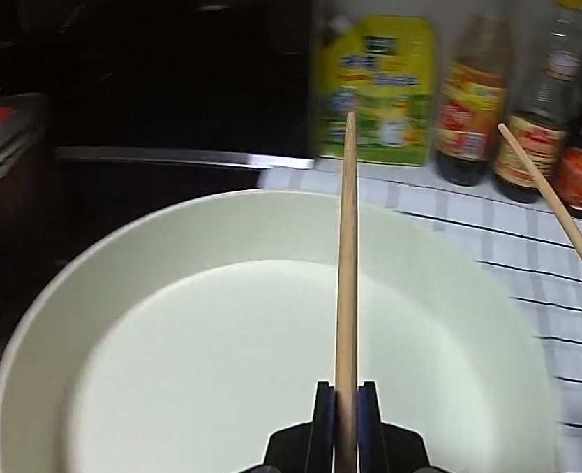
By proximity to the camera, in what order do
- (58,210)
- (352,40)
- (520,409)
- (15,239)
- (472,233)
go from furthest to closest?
(352,40)
(472,233)
(58,210)
(15,239)
(520,409)

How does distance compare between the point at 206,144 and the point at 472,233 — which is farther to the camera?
the point at 206,144

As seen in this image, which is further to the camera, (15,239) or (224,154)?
(224,154)

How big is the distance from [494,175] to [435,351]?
0.908ft

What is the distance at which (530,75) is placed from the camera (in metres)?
0.369

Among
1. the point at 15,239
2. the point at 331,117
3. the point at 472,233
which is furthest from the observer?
the point at 331,117

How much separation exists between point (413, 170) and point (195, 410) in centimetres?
36.7

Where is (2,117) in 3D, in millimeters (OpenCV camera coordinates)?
(-205, -89, 244)

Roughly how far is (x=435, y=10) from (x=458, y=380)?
1.280 feet

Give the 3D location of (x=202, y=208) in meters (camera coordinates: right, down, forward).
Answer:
(-0.062, -0.020, 0.294)

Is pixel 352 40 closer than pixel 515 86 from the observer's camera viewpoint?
No

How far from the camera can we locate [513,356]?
20.5 cm

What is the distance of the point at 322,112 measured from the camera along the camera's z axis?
484 mm

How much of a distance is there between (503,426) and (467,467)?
0.032 meters

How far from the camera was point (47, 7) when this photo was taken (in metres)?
0.423

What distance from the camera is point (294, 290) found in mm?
300

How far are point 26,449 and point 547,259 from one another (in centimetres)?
43.6

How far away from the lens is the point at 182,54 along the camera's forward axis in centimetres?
43.7

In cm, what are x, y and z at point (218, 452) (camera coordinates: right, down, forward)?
(-4.2, 11.5, 20.9)

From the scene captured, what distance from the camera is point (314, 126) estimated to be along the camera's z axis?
46.9 cm

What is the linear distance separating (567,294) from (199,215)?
1.040ft

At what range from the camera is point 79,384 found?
24.2 cm

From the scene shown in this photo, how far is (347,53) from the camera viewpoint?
0.452 metres
